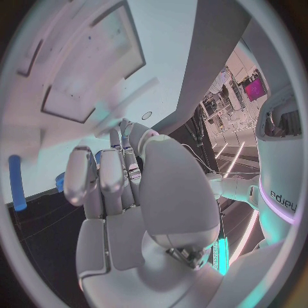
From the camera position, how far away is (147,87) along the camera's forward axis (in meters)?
0.099

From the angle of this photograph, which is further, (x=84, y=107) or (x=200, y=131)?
(x=200, y=131)

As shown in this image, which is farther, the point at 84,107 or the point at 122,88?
the point at 122,88

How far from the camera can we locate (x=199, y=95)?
241 mm

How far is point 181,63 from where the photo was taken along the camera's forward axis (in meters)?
0.087

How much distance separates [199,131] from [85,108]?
0.756 metres

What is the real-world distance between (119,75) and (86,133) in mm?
86

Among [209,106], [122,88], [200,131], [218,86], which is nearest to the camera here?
[122,88]

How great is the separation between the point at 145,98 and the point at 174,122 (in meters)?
0.317

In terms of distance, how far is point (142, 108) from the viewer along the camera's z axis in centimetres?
13.4

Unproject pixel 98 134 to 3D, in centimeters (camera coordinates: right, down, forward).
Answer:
(-8.2, -2.4, 11.7)

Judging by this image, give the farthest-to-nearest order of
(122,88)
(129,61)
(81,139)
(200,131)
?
(200,131) > (81,139) > (122,88) > (129,61)

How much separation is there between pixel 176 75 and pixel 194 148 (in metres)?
0.644

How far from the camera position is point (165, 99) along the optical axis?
6.05 inches

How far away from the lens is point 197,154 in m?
0.658

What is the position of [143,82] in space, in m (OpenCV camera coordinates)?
(-0.008, -0.066, 0.088)

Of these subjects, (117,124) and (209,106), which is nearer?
(117,124)

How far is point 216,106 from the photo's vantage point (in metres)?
2.488

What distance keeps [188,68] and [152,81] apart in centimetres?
6.8

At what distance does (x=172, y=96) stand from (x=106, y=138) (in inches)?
5.67

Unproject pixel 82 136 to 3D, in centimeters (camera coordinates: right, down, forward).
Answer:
(-9.6, -1.8, 9.8)

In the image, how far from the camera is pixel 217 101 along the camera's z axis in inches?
93.24

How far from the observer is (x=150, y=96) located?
119 millimetres
